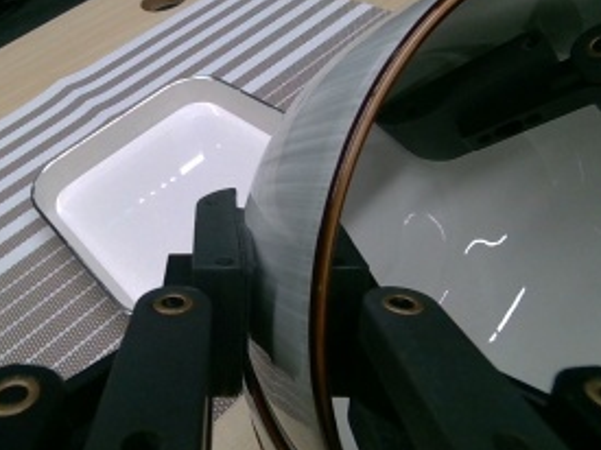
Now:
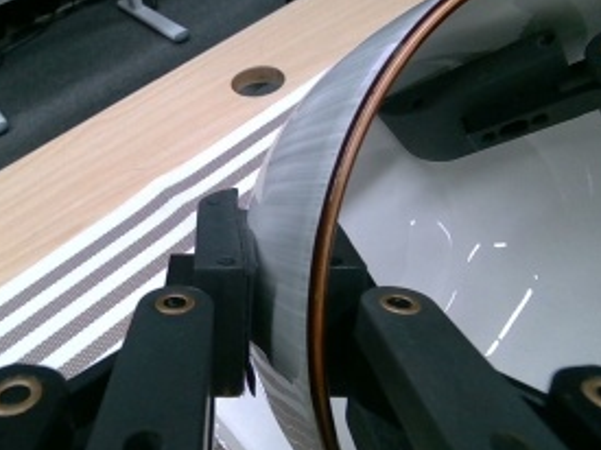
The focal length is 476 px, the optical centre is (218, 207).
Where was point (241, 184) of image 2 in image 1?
[132, 78]
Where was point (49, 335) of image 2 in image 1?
out of view
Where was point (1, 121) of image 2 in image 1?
out of view
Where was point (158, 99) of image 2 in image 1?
[75, 21]
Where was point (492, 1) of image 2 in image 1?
moved
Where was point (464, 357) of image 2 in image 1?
on the gripper
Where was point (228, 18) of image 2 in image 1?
out of view
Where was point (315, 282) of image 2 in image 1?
on the gripper
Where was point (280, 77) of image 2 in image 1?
out of view
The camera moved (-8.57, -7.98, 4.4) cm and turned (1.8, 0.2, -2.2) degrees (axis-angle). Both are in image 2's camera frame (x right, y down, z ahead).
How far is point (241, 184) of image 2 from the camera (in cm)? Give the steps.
In image 1: (132, 78)
Lens distortion: small
With the camera's turn undone = (132, 78) rotated by (-1.8, -0.2, 2.2) degrees = (136, 91)
Disparity in x = 136 - 241 = -105 px
Pixels from centre = 136 - 218 = -82 px
Depth = (focal length * move right - pixels from centre * move ahead) / disparity = (476 * (-8.57) - (-82) * 4.4) / (-105) = (-4079.32 - (-360.8)) / (-105) = -3718.52 / (-105) = 35.4 cm
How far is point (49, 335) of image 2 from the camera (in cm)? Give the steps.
In image 1: out of view, so can't triangulate
Depth by eye: about 29.0 cm
